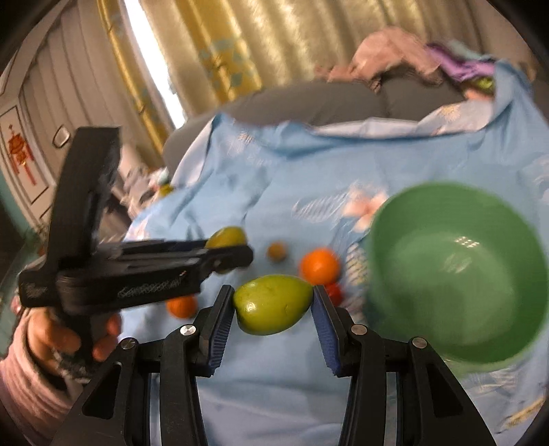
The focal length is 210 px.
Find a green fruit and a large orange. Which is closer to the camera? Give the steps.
Green fruit: at (269, 304), depth ≈ 10.4 cm
Large orange: at (319, 267), depth ≈ 21.7 cm
Depths: 10.4 < 21.7
Closer: green fruit
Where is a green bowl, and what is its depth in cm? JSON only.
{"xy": [439, 230], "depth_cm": 20.5}
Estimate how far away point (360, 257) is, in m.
0.209
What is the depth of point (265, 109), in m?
0.521
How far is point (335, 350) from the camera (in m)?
0.069
